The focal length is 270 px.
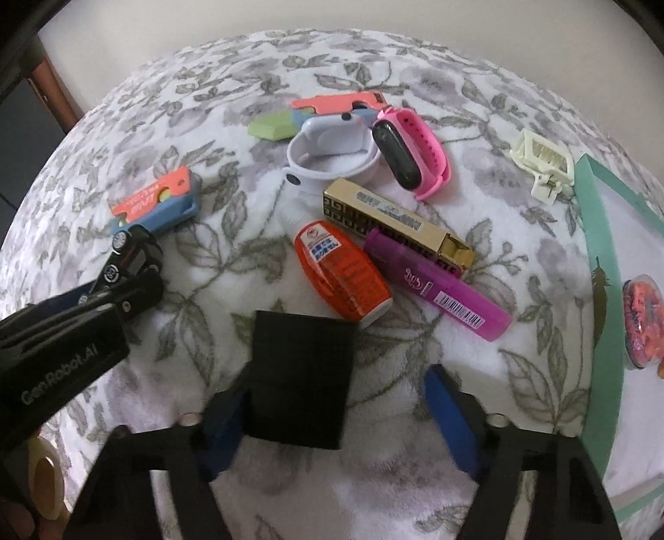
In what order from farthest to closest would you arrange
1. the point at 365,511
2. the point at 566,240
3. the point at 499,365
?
the point at 566,240, the point at 499,365, the point at 365,511

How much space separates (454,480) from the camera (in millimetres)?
91

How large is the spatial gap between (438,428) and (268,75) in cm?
34.6

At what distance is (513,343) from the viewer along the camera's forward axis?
11.7cm

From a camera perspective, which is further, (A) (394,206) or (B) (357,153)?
(B) (357,153)

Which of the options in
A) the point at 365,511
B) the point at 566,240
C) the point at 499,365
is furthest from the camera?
the point at 566,240

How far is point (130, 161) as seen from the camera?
7.87 inches

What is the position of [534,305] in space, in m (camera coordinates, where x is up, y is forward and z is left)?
(-0.018, 0.124, -0.119)

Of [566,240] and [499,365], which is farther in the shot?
[566,240]

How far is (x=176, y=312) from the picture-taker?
0.133 m

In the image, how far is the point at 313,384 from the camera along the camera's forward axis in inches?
3.73

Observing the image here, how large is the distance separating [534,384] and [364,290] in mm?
111

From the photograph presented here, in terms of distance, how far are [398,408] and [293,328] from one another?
0.203 ft

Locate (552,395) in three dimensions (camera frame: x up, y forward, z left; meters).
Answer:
(-0.069, 0.102, -0.128)

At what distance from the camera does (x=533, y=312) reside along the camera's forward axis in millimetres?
122

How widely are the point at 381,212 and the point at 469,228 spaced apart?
6.2cm

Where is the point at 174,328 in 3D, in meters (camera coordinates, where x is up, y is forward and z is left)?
(-0.031, 0.130, 0.089)

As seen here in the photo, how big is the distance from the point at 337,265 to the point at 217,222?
3.46 inches

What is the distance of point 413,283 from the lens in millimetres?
123

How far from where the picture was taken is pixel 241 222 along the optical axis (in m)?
0.154

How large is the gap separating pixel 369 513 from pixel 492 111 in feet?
1.088

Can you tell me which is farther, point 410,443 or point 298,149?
point 298,149

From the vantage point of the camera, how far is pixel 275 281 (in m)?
0.138
